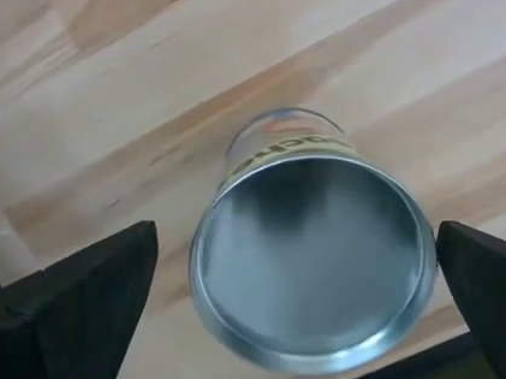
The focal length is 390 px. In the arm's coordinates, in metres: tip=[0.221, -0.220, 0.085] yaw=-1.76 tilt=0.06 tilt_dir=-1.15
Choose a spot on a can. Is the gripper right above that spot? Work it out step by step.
Can: at (311, 256)
Where the gripper would land: (300, 237)
Offset right in the picture ≈ 0.003 m
Offset up in the picture ≈ -0.006 m
Picture right, in the arm's axes = (cos(yaw), sin(yaw)) = (cos(-1.76), sin(-1.76)) = (-0.188, -0.982)
Picture up, in the arm's axes = (-sin(yaw), cos(yaw)) = (0.982, -0.188)
Move = offset right · picture right + offset up · picture up = 0.003 · (-0.188, -0.982) + (-0.006) · (0.982, -0.188) = (-0.006, -0.002) m
New position = tip + move = (0.221, -0.220) + (-0.006, -0.002) = (0.215, -0.222) m
Length of the move = √((-0.006)² + (-0.002)²) = 0.006 m
Lined up (within 0.02 m)? 0.006 < 0.02, so yes
